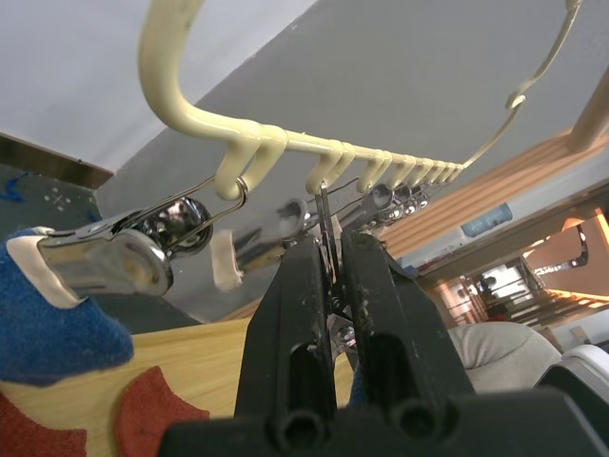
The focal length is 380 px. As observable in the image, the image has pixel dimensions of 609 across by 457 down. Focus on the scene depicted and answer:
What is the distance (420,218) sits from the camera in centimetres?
51.4

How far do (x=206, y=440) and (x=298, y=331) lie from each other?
0.074 feet

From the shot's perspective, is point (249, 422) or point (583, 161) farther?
point (583, 161)

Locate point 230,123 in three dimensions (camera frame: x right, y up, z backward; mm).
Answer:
(-18, 26, -94)

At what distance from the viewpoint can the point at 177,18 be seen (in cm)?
7.9

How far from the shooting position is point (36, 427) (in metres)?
0.225

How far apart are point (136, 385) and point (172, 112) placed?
10.98 inches

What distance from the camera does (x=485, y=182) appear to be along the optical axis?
50.7cm

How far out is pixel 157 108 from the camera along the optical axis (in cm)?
8.8

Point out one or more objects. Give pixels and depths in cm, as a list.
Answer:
- metal clip [328,223]: 11.2 cm

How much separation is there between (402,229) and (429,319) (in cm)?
46.8

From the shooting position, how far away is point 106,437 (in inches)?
10.47

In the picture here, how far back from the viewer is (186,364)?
0.361 m

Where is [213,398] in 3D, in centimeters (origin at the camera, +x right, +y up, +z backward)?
(-8.9, -17.1, -37.3)

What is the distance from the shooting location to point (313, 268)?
0.273 feet

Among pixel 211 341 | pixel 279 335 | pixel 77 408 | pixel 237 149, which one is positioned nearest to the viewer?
pixel 279 335

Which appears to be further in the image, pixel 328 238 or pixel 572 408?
pixel 328 238

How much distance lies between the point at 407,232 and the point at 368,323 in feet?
1.545
